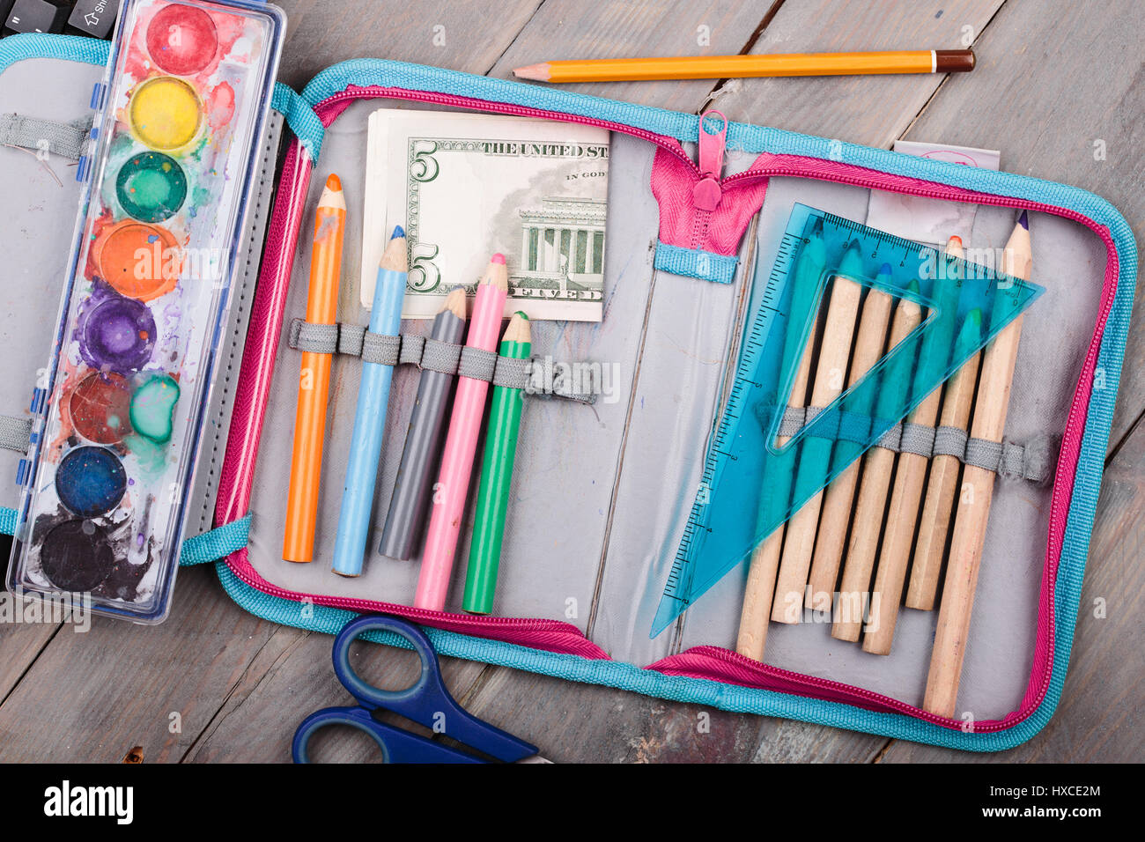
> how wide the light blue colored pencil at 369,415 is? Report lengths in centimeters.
About 1.0 centimeters across.
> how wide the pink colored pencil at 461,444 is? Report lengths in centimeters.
About 1.0 centimeters across.
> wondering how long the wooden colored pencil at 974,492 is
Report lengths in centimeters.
Around 17.4 centimeters, longest side.
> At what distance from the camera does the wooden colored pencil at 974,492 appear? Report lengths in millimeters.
The wooden colored pencil at 974,492 sits about 387 millimeters away.
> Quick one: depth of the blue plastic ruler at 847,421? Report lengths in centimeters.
I'd say 38.6 centimeters.
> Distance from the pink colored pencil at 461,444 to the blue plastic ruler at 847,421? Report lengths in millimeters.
Around 132 millimeters, point to point.
